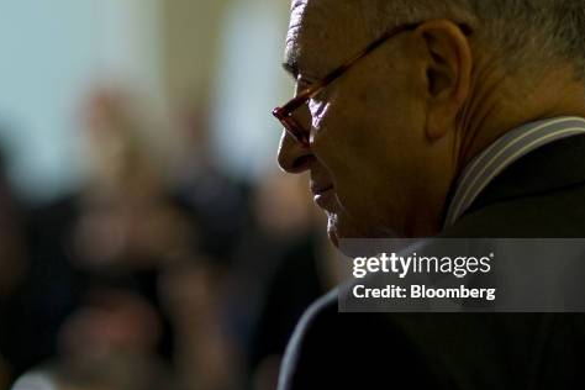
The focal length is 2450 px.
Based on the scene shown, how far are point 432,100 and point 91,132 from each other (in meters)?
7.94

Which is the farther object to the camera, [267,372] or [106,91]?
[106,91]

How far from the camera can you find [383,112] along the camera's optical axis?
310 cm

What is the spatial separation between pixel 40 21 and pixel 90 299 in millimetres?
7865

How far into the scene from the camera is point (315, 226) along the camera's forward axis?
26.1ft

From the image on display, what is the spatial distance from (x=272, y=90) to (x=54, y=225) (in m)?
2.86

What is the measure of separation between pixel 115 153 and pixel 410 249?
7284 millimetres

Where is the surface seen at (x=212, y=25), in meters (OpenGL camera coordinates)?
(-0.53, 1.14, -16.37)

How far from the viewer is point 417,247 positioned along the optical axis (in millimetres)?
2766

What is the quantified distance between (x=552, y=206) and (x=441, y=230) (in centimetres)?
31

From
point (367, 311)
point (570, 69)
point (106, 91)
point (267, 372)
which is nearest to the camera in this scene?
point (367, 311)

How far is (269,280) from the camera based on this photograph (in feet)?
25.6

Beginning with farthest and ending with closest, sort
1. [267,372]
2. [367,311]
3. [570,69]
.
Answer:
[267,372] → [570,69] → [367,311]

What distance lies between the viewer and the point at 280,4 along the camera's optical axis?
14.5m

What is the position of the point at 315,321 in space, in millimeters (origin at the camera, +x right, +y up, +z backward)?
(25, -140, -2706)

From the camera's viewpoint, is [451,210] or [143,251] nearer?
[451,210]

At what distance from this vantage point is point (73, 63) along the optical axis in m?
16.7

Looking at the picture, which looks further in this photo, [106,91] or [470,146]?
[106,91]

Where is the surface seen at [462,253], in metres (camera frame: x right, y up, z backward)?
(0.19, -0.07, -2.74)

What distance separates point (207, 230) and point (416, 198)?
22.2 feet

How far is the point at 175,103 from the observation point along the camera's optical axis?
51.8ft

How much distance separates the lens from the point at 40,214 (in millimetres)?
10179

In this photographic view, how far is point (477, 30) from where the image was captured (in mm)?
2996
